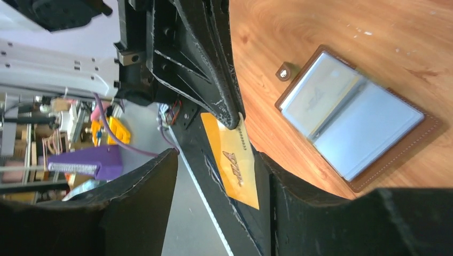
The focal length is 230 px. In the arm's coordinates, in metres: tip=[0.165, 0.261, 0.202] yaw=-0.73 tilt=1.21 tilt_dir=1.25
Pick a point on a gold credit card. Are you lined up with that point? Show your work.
Gold credit card: at (228, 141)
Going straight down, the gripper lands at: (247, 155)
Offset right in the image ≈ -0.013 m
Offset up in the image ≈ 0.012 m
Image right, in the arm's axes = (cos(yaw), sin(yaw)) = (cos(-0.73), sin(-0.73)) = (0.745, -0.667)
Image up, in the arm's axes = (-sin(yaw), cos(yaw)) = (0.667, 0.745)
Move = offset right * image right + offset up * image up = -0.013 * (0.745, -0.667) + 0.012 * (0.667, 0.745) = (-0.002, 0.018) m
Goal = tip + move = (0.165, 0.261) + (-0.002, 0.018) = (0.163, 0.279) m
Distance to move = sqrt((-0.002)^2 + 0.018^2) = 0.018 m
Lined up (within 0.02 m)? 0.018 < 0.02, so yes
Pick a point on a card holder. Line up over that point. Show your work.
Card holder: at (422, 133)
Going straight down, the gripper lands at: (247, 155)
Offset right in the image ≈ 0.087 m
Offset up in the image ≈ 0.021 m
Image right, in the arm's axes = (cos(yaw), sin(yaw)) = (cos(-0.73), sin(-0.73)) = (0.745, -0.667)
Image up, in the arm's axes = (-sin(yaw), cos(yaw)) = (0.667, 0.745)
Move = offset right * image right + offset up * image up = 0.087 * (0.745, -0.667) + 0.021 * (0.667, 0.745) = (0.079, -0.042) m
Goal = tip + move = (0.165, 0.261) + (0.079, -0.042) = (0.244, 0.219) m
Distance to move = sqrt(0.079^2 + (-0.042)^2) = 0.089 m
Lined up already (within 0.02 m)? 0.089 >= 0.02, so no
